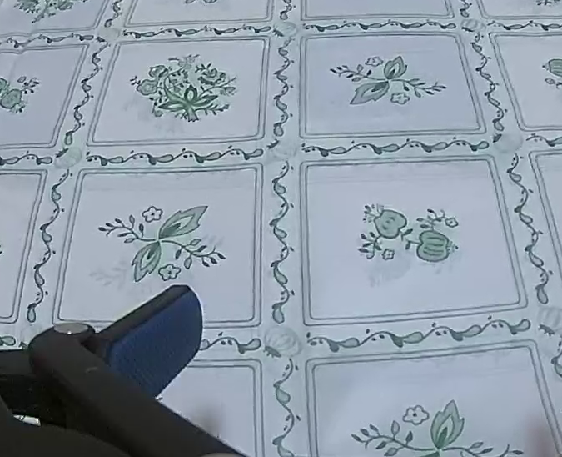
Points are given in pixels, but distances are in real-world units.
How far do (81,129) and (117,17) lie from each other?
0.084 metres

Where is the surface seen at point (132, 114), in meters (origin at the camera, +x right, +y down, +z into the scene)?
(-0.071, -0.052, 0.286)

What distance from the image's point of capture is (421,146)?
26.2 cm

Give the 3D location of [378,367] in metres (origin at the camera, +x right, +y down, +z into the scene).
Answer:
(0.033, 0.049, 0.212)

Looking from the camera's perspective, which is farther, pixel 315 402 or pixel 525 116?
pixel 525 116

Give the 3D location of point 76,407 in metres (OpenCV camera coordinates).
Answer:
(-0.030, 0.026, 0.085)

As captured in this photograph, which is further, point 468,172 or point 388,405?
point 468,172

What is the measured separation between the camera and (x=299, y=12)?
1.058ft

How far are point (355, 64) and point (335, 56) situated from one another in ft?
0.040

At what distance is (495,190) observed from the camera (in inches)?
9.67

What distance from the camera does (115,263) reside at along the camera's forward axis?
9.62 inches

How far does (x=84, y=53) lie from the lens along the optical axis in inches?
12.36

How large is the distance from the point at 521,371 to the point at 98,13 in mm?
288

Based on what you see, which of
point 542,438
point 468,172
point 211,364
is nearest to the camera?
point 542,438

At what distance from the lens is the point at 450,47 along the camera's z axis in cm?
29.8

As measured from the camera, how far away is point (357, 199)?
0.250m

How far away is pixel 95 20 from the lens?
0.331m

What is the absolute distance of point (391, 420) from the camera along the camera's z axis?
0.660 ft

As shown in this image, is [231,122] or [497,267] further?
[231,122]

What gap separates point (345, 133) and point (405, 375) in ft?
0.367

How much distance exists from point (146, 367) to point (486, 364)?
5.22 inches

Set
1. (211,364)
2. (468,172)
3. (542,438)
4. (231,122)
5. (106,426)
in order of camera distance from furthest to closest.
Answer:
(231,122), (468,172), (211,364), (542,438), (106,426)
